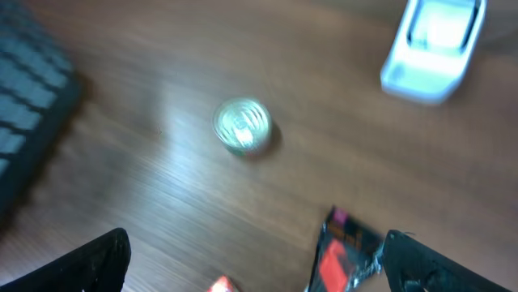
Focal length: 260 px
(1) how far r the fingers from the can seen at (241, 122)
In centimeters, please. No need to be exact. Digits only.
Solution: 26
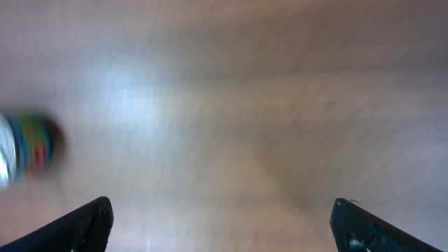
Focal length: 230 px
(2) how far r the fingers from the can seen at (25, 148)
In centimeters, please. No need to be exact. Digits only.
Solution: 21
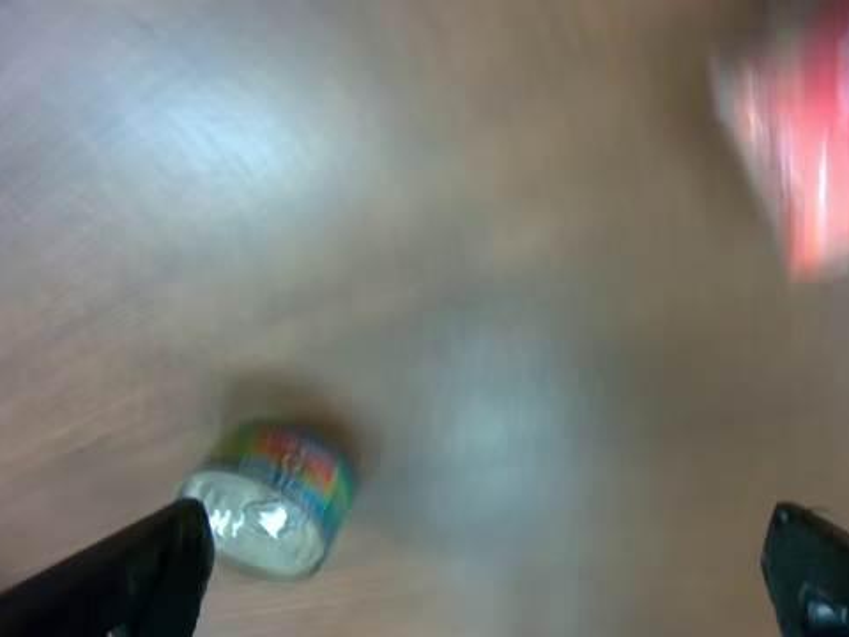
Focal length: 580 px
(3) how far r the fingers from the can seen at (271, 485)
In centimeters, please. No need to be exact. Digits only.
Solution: 18
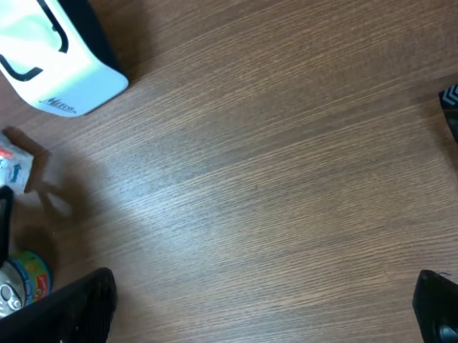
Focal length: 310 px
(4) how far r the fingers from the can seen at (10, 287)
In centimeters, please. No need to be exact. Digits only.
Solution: 38
